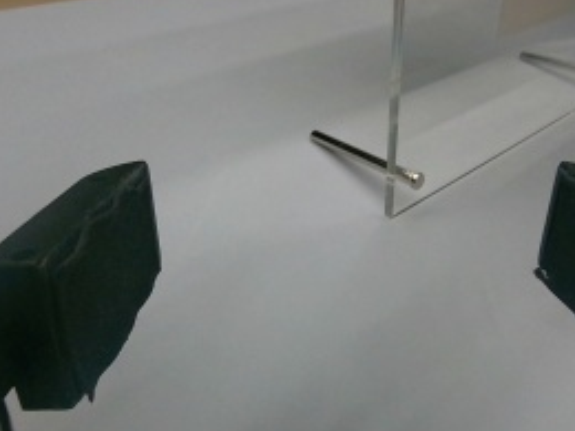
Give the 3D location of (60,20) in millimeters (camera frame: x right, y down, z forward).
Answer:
(-159, -137, 345)

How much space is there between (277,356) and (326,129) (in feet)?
0.471

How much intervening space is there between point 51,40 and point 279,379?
281 mm

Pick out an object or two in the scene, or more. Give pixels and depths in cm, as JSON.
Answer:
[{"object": "metal pin", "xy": [363, 155], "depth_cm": 23.8}]

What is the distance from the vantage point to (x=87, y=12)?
361mm

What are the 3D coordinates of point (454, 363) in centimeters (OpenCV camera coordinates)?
(5.7, 5.0, 15.9)

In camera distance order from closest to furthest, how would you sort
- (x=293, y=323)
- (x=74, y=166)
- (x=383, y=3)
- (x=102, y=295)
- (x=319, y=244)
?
(x=102, y=295) < (x=293, y=323) < (x=319, y=244) < (x=74, y=166) < (x=383, y=3)

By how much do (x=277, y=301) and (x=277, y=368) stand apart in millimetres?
27

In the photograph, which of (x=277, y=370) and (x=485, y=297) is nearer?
(x=277, y=370)

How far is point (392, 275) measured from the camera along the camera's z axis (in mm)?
188

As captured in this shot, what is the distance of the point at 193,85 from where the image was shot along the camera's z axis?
291 mm

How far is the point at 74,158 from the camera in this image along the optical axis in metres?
0.229

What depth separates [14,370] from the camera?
0.227 ft

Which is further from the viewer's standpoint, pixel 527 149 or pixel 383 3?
pixel 383 3

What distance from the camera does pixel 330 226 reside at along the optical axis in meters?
0.206

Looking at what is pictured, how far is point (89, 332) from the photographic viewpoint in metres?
0.075

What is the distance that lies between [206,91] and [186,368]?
18.0 centimetres

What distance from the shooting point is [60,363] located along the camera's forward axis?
0.070 m
